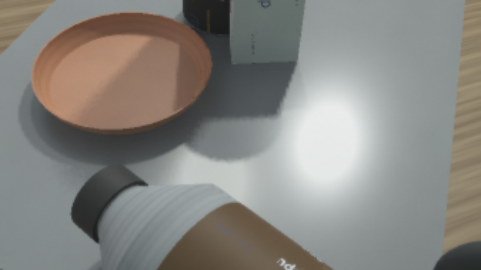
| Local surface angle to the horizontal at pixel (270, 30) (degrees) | 90 |
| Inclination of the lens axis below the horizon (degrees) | 48 |
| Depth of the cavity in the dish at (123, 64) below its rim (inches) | 0.4 |
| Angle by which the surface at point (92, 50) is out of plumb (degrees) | 89 |
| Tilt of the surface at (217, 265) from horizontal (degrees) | 9 |
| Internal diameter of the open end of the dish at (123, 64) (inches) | 3.8 |
